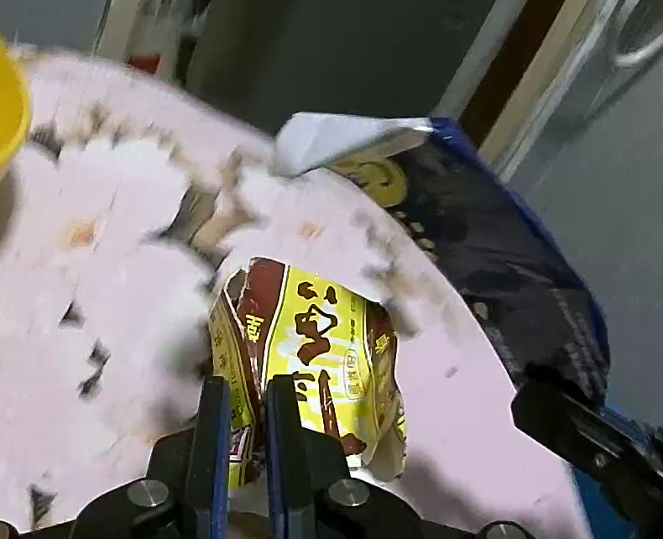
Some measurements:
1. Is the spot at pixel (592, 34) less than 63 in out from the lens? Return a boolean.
True
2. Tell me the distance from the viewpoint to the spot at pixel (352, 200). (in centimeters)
33.9 cm.
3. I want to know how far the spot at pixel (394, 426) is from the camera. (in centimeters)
13.1 cm.
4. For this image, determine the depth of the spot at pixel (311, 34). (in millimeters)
1018 mm.
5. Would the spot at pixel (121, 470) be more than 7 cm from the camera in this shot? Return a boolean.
True
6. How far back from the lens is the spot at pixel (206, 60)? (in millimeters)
1341 mm.
